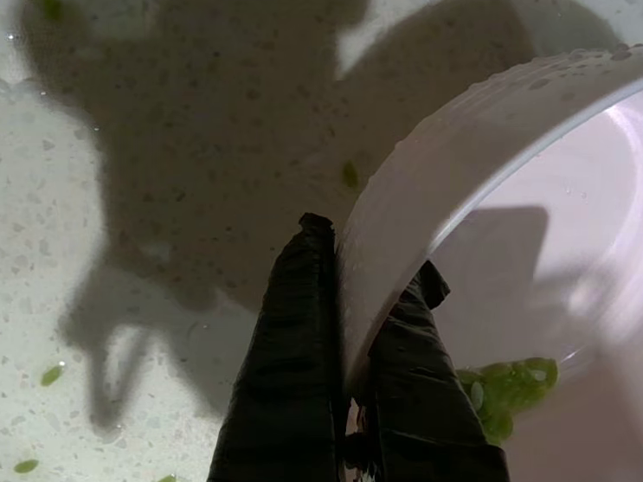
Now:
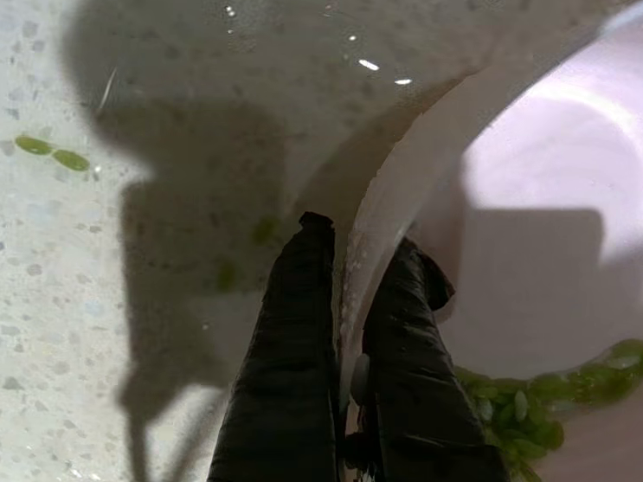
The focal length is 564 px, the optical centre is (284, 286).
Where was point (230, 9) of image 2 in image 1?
out of view
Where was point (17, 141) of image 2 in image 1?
out of view
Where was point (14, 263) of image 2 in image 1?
out of view
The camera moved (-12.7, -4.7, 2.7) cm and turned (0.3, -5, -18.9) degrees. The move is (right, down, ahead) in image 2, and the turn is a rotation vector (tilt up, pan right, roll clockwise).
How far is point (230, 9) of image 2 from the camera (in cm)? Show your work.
Same point in image 1: out of view, so can't triangulate
Depth ~ 12.3 cm
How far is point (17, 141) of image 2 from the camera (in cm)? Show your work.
Same point in image 1: out of view, so can't triangulate
Depth ~ 13.4 cm
